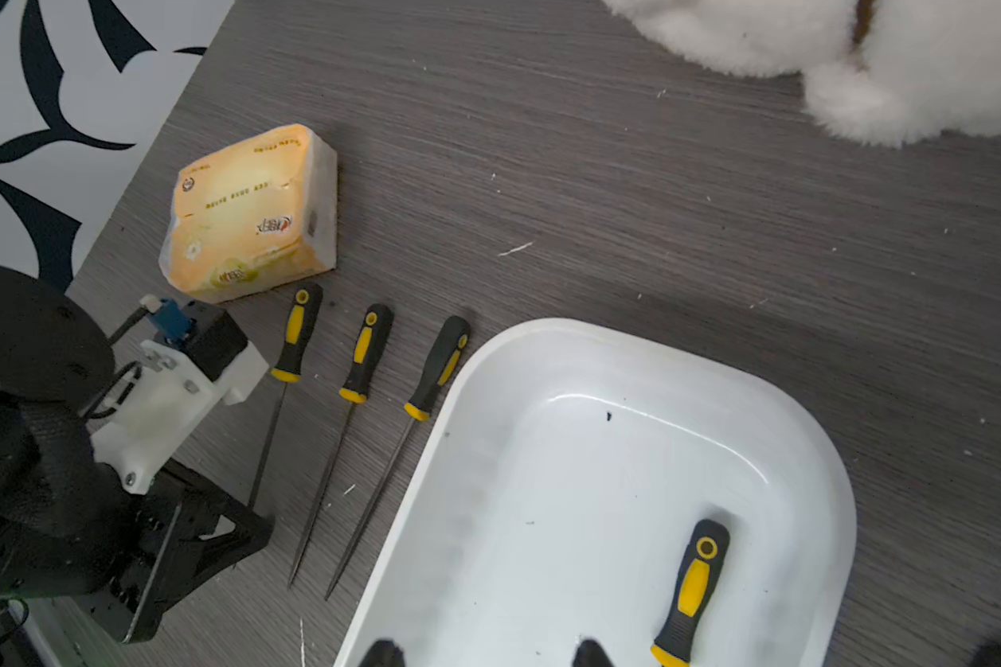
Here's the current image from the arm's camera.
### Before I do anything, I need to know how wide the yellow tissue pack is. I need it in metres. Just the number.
0.140

